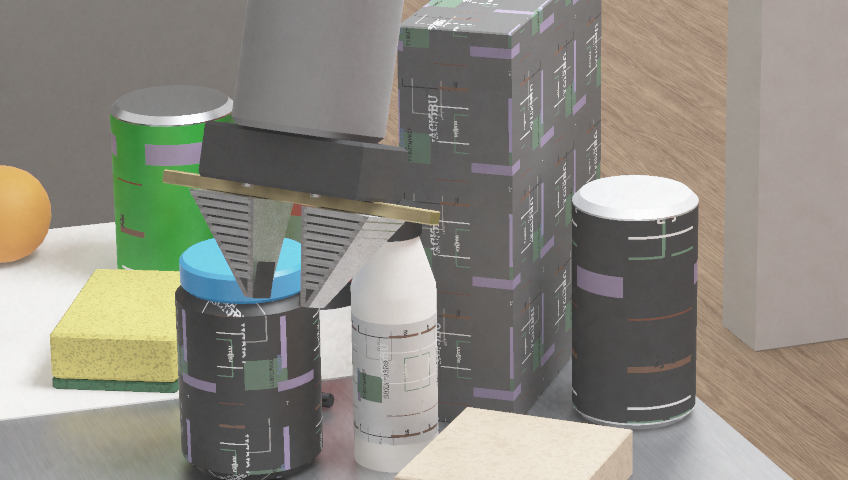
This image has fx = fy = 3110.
Input: Please give distance of the jar at (247, 369) from the bottle at (394, 352).
Output: 7 centimetres
Input: What's the distance from my viewpoint to the jar at (247, 369)?
Output: 155 centimetres
Input: Guess how far the bottle at (394, 352) is from the lens.
Output: 157 centimetres
Input: Which one is closer up, the spot at pixel (792, 253) or the box at (500, 183)?
Output: The box at (500, 183)
Input: Tell me if the spot at pixel (420, 199) is nearer to the camera than 200 centimetres. (Y/N)
Output: Y
Input: Which object has the greater depth, the sponge at (119, 334) or the spot at pixel (108, 215)?
Output: The spot at pixel (108, 215)
Input: What is the depth value of the spot at pixel (301, 360)?
Output: 157 centimetres
